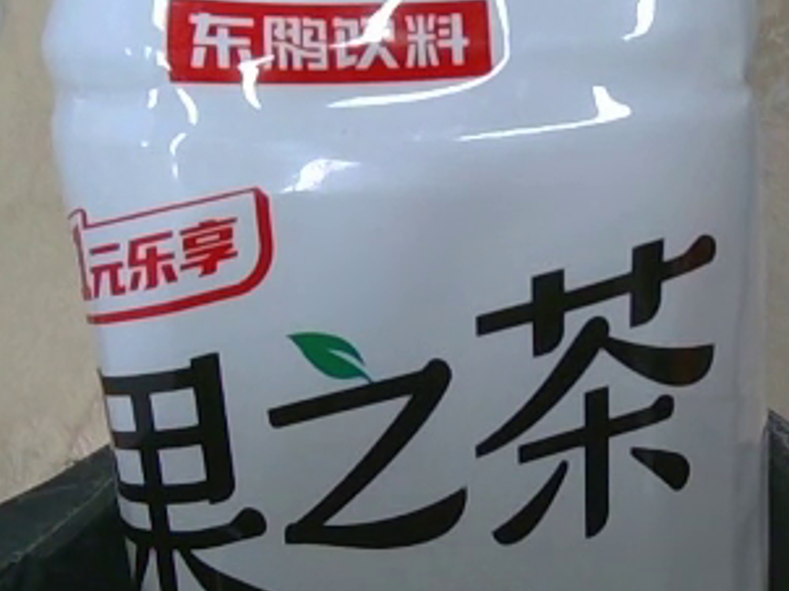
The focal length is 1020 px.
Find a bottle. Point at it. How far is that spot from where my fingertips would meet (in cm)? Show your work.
Where the fingertips would meet: at (472, 420), depth ≈ 14.8 cm
Bottle: at (434, 270), depth ≈ 8.6 cm
Ahead = object depth - fingertip depth = 8.6 - 14.8 = -6.2 cm
Right of the fingertips ≈ 0.0 cm
Down from the fingertips ≈ -2.3 cm
Total distance = sqrt(ahead^2 + right^2 + down^2) = sqrt((-6.2)^2 + 0.0^2 + (-2.3)^2) = 6.6 cm
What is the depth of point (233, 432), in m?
0.089
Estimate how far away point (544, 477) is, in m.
0.092
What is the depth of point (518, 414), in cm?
9.0
